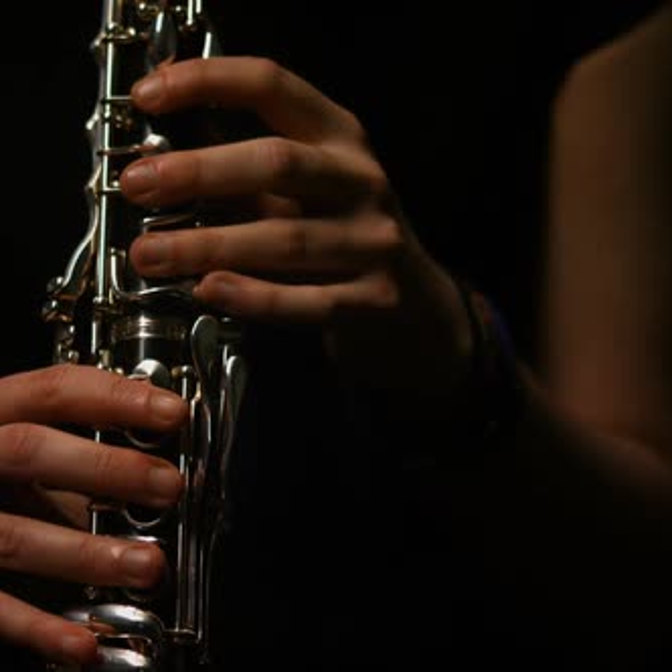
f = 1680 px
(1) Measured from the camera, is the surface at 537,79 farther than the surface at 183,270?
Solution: yes
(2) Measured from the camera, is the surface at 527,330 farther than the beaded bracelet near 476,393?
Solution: yes
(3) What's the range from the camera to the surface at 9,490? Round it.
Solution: The distance from the camera to the surface at 9,490 is 53 cm.
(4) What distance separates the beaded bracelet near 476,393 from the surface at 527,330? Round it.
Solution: distance from the beaded bracelet near 476,393 to the surface at 527,330 is roughly 18 cm
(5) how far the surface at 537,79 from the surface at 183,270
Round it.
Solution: The segment joining the surface at 537,79 and the surface at 183,270 has a length of 25 cm.
